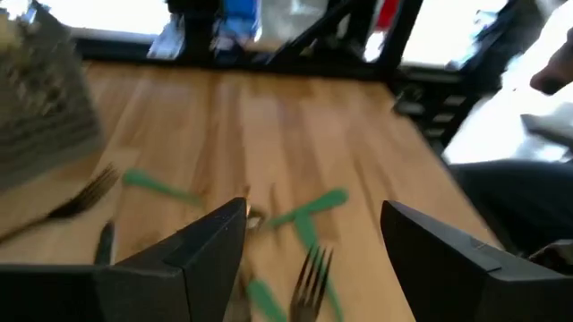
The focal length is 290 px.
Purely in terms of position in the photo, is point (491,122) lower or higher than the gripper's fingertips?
Higher
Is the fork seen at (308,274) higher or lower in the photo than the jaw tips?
Lower
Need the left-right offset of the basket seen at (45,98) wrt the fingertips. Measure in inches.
10.0 inches left
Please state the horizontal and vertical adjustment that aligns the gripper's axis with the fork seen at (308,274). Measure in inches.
0.3 inches right, 5.4 inches down
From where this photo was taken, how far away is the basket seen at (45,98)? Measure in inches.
Approximately 11.3 inches
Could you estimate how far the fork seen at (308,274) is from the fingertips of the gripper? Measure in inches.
Approximately 7.3 inches
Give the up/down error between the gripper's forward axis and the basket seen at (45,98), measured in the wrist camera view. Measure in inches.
0.8 inches up
